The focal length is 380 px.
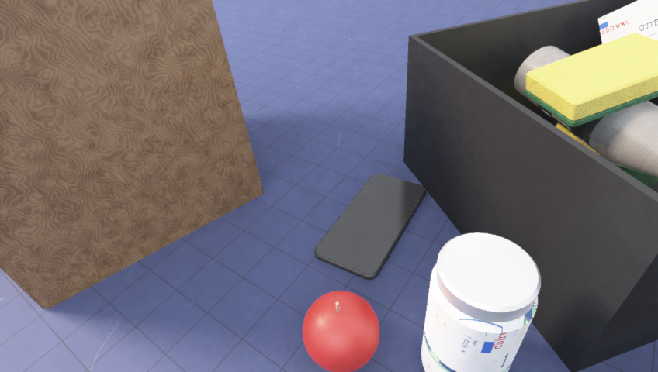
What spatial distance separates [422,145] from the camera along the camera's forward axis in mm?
447

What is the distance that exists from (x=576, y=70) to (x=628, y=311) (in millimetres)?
226

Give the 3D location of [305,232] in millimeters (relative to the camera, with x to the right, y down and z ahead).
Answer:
(-27, 54, 435)

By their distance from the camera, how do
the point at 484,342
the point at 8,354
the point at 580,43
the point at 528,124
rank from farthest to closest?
the point at 580,43 > the point at 8,354 > the point at 528,124 > the point at 484,342

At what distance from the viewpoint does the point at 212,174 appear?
0.433 metres

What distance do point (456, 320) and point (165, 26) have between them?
0.327 metres

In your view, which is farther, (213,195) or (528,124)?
(213,195)

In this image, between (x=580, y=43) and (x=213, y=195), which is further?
(x=580, y=43)

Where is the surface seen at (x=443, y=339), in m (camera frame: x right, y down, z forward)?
(0.074, 0.100, 0.247)

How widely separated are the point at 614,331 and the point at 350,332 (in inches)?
7.13

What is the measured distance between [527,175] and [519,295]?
0.360ft

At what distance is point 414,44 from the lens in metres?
0.402

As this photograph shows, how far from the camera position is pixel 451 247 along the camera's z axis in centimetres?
24.1

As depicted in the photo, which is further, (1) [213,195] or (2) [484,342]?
(1) [213,195]

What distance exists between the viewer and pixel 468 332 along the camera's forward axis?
22.4cm

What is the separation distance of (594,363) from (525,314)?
0.445 feet

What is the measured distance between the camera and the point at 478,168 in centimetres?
34.6

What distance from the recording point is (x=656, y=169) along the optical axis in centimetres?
32.8

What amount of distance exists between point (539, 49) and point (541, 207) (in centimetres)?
23.6

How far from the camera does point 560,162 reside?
25.0 centimetres

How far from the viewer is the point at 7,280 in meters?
0.421

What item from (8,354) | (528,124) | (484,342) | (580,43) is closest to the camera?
(484,342)

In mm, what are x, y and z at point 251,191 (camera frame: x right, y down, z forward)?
(-98, 6, 480)
